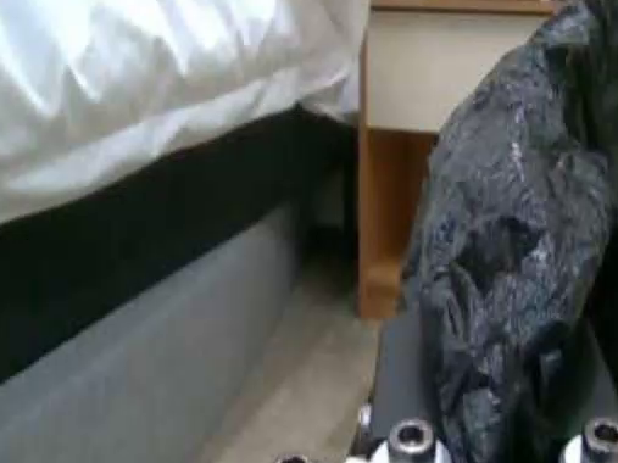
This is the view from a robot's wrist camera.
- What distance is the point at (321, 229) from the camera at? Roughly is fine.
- approximately 55 in
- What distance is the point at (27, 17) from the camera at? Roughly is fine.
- approximately 18 in
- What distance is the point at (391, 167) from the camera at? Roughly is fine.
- approximately 44 in
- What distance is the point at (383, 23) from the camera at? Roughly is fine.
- approximately 39 in
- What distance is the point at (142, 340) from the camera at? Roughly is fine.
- approximately 26 in
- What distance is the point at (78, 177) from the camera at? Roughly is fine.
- approximately 21 in
